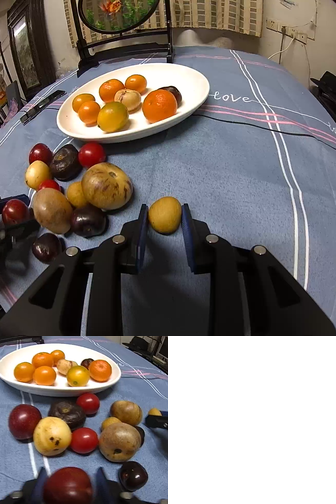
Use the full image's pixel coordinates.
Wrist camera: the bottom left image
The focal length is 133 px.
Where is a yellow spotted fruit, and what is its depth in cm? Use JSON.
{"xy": [52, 436], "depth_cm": 11.6}
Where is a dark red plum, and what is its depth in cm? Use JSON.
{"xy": [68, 495], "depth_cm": 8.6}
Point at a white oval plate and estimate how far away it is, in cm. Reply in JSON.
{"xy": [6, 372], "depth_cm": 21.7}
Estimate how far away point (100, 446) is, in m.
0.131
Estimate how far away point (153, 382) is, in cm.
29.5
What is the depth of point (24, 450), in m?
0.138
